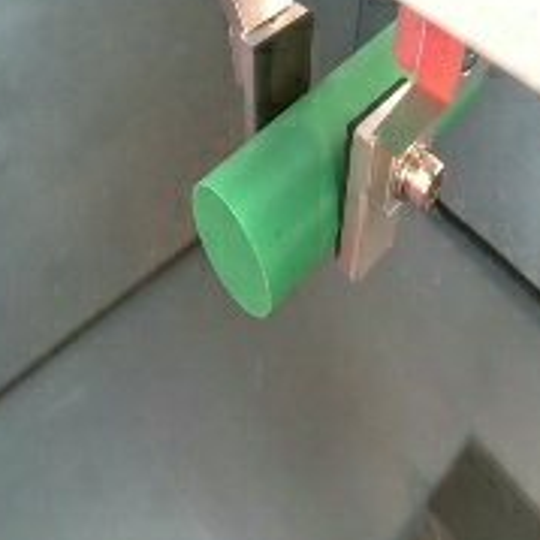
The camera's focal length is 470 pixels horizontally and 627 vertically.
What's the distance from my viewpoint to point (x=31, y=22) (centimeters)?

29.4 cm

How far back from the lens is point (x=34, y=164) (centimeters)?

29.8 cm

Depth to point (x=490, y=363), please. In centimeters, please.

30.7 cm

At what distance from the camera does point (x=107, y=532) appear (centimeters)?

26.0 cm

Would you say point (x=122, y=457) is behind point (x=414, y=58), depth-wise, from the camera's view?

yes

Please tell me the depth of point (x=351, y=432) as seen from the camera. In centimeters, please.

28.6 cm

